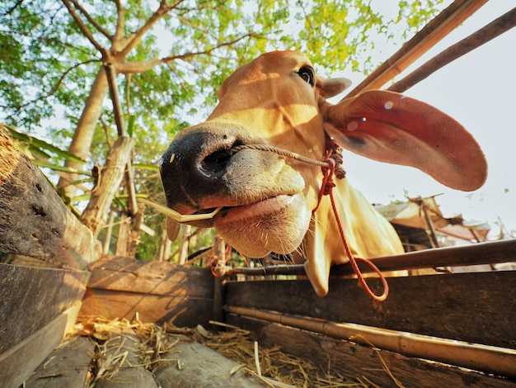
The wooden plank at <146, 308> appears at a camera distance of 4.6 feet.
